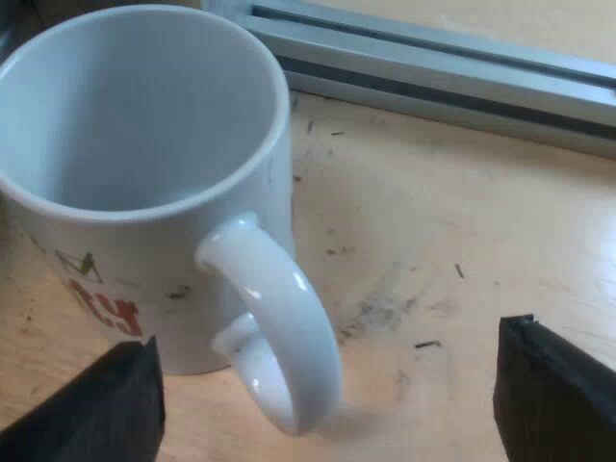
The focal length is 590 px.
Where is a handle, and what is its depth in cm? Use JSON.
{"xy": [281, 348], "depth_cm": 13.9}
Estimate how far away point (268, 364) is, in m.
0.19
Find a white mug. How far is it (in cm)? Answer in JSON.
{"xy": [146, 140], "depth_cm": 21.7}
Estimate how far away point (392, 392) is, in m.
0.21
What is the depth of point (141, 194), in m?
0.24
